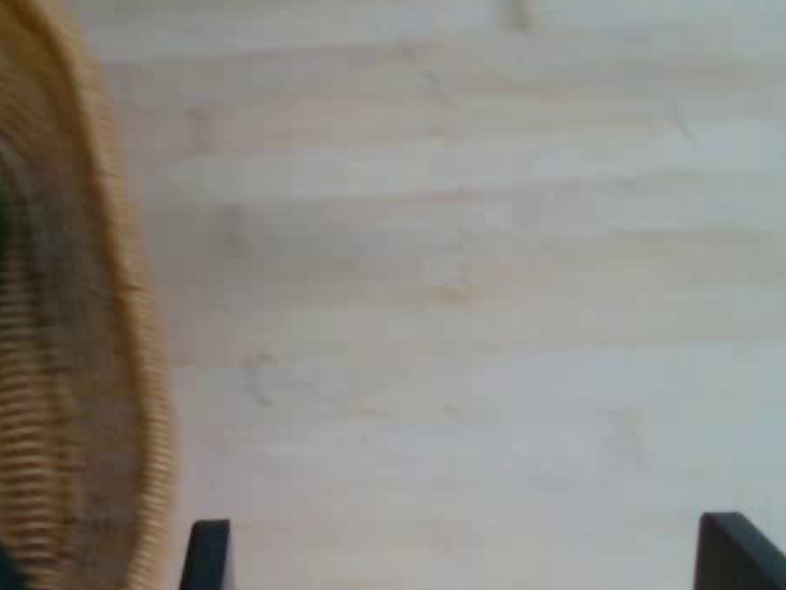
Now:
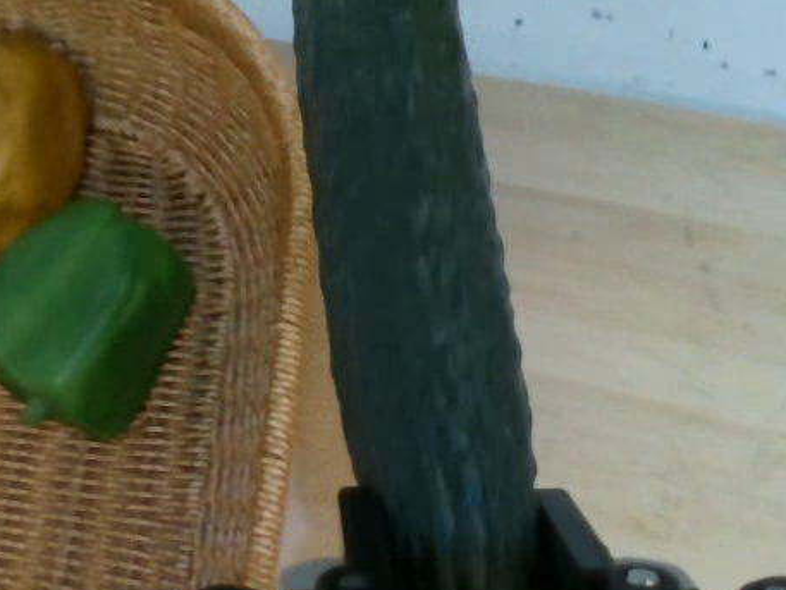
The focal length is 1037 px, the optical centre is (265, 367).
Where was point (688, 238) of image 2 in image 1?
[408, 54]
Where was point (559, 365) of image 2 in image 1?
[341, 183]
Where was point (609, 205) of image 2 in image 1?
[338, 46]
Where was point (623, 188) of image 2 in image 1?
[344, 30]
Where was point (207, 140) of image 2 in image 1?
out of view
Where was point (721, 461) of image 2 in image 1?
[489, 216]
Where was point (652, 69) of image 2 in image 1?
out of view
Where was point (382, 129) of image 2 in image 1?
out of view
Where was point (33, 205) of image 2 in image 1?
out of view
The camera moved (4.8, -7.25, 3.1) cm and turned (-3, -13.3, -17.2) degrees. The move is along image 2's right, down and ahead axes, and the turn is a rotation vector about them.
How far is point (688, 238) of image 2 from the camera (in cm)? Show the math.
Match in image 1: (408, 54)
Lens distortion: small
Without the rotation = (408, 54) rotated by (3, 13.3, 17.2) degrees = (773, 69)
Shift in y = 69 − 238 = -169 px
Pixels from centre = 69 − 367 = -298 px
Depth = (focal length × move down − pixels from centre × move ahead) ÷ shift = (1037 × (-7.25) − (-298) × 3.1) ÷ (-169) = (-7518.25 − (-923.8)) ÷ (-169) = -6594.45 ÷ (-169) = 39.0 cm
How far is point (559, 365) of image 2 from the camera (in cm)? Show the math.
Match in image 1: (341, 183)
Lens distortion: small
Without the rotation = (341, 183) rotated by (3, 13.3, 17.2) degrees = (654, 186)
Shift in y = 186 − 365 = -179 px
Pixels from centre = 186 − 367 = -181 px
Depth = (focal length × move down − pixels from centre × move ahead) ÷ shift = (1037 × (-7.25) − (-181) × 3.1) ÷ (-179) = (-7518.25 − (-561.1)) ÷ (-179) = -6957.15 ÷ (-179) = 38.9 cm
